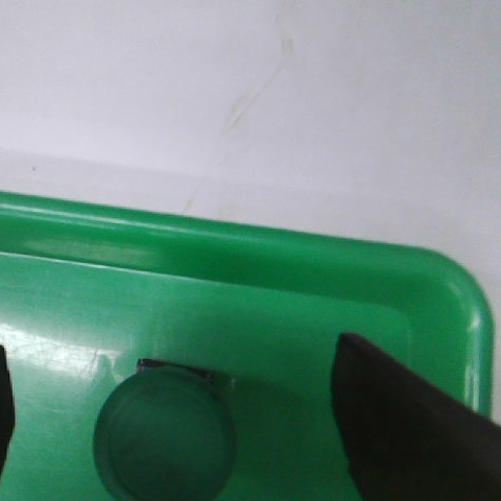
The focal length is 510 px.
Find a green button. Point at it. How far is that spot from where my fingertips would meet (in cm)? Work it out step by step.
Where the fingertips would meet: at (178, 378), depth ≈ 11.7 cm
Green button: at (165, 444), depth ≈ 13.0 cm
Ahead = object depth − fingertip depth = 13.0 − 11.7 = 1.3 cm
Right of the fingertips ≈ -0.3 cm
Down from the fingertips ≈ 2.0 cm
Straight-line distance = √(ahead² + right² + down²) = √(1.3² + (-0.3)² + 2.0²) = 2.4 cm
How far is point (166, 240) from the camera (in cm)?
19.4
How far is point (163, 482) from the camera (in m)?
0.13
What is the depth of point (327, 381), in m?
0.21
